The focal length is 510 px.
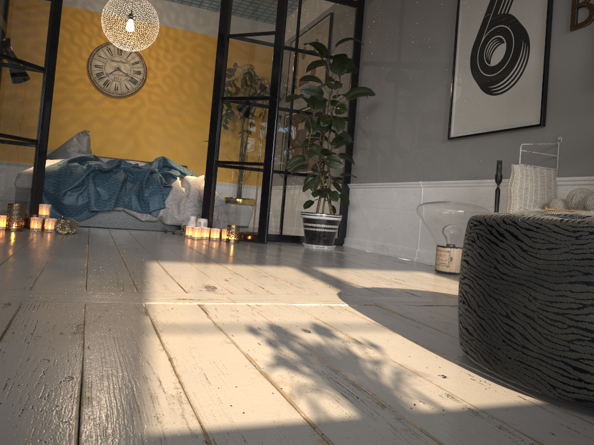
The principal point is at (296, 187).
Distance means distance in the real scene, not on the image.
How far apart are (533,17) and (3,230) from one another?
3.64 metres

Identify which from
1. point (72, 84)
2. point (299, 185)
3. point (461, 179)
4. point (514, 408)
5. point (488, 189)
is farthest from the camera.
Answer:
point (72, 84)

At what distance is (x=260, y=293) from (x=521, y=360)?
1.05 metres

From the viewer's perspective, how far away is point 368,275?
266 centimetres

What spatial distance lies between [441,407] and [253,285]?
1.23 metres

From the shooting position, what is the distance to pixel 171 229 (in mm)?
4821

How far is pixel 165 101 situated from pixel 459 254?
16.4 ft

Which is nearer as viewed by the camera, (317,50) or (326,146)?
(317,50)

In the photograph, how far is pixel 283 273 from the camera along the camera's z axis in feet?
8.11

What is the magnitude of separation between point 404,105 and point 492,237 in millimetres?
3276

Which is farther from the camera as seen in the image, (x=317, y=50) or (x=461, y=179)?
(x=317, y=50)

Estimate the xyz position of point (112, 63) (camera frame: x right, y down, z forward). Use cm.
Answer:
(-238, -160, 663)

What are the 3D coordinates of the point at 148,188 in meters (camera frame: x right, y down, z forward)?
(-1.35, 0.01, 4.66)

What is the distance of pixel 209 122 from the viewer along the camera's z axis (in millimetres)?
7141

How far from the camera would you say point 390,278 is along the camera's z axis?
2.59 m

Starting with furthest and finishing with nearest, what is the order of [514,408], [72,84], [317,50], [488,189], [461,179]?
[72,84], [317,50], [461,179], [488,189], [514,408]

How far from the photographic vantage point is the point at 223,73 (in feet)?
14.7

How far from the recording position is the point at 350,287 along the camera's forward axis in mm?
2172

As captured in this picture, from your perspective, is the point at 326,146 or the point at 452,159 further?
the point at 326,146

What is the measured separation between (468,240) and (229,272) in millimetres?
1381

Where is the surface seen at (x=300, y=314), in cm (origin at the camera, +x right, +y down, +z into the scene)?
(1, 38, 153)

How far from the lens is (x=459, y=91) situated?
3.54m

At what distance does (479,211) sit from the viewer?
2.94 m
